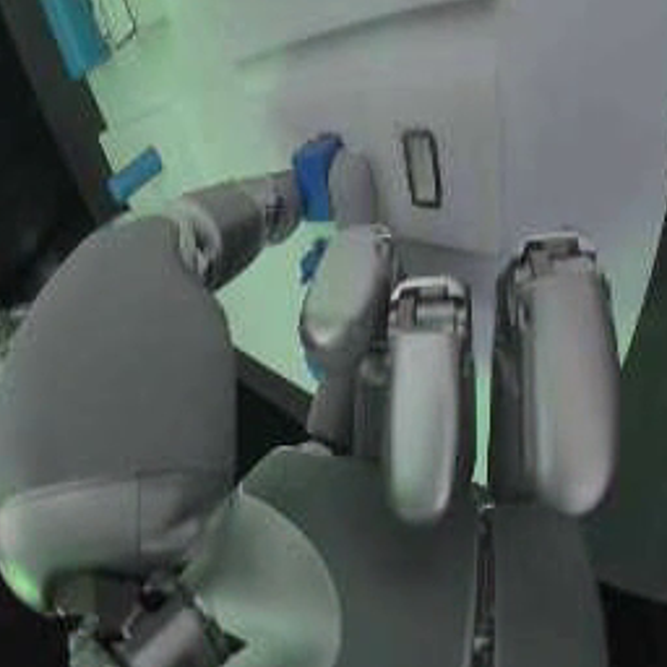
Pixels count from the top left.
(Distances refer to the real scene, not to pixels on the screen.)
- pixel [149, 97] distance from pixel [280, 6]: 13 centimeters.
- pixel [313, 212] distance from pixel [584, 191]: 9 centimeters.
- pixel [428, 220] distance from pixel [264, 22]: 8 centimeters.
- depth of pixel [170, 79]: 16 centimeters.
